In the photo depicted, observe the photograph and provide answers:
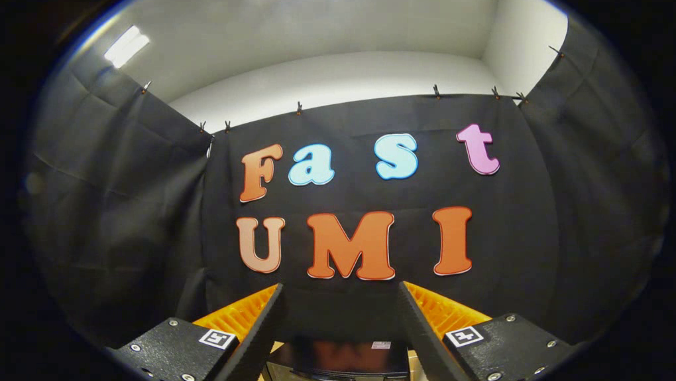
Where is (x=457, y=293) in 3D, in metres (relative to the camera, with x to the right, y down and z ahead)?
(0.424, 0.416, 0.602)

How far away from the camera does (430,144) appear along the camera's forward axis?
0.850m

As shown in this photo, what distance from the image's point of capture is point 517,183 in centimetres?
67.5

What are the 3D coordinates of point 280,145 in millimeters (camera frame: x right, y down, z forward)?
(-296, -266, 1074)

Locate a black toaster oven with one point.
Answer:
[337, 370]

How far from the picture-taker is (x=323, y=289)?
2.421 feet

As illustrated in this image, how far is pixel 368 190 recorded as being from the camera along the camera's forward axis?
843 millimetres

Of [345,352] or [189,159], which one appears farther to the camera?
[189,159]

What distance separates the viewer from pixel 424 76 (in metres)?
1.755

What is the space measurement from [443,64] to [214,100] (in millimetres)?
2757

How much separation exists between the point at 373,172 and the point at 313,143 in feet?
1.158

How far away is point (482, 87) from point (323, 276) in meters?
2.343

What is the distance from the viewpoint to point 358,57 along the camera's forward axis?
1.995 meters

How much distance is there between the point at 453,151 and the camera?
31.86 inches

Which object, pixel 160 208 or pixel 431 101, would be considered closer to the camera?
pixel 160 208

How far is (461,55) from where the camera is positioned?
181.5cm

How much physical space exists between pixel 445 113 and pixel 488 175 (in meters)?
0.402

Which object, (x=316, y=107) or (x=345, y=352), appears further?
(x=316, y=107)
